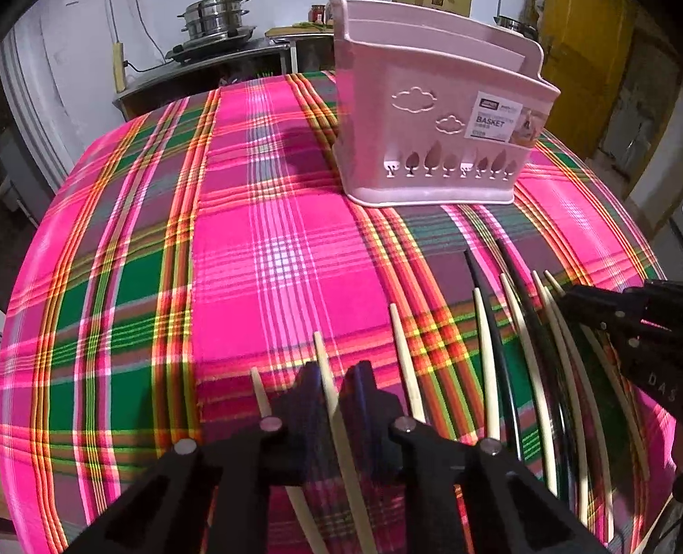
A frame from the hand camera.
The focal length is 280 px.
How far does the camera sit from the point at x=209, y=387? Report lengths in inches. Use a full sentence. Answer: Looking through the camera, the point at x=209, y=387 is about 4.6 inches away.
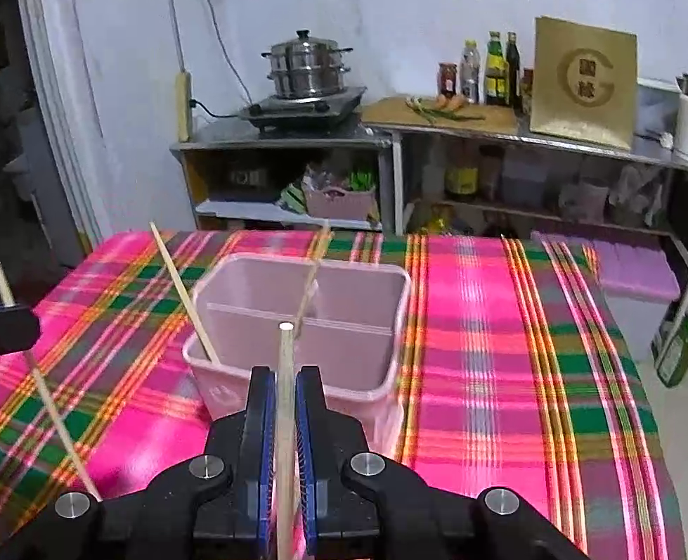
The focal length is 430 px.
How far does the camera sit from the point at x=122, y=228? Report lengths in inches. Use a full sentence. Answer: Looking through the camera, the point at x=122, y=228 is about 48.5 inches away.
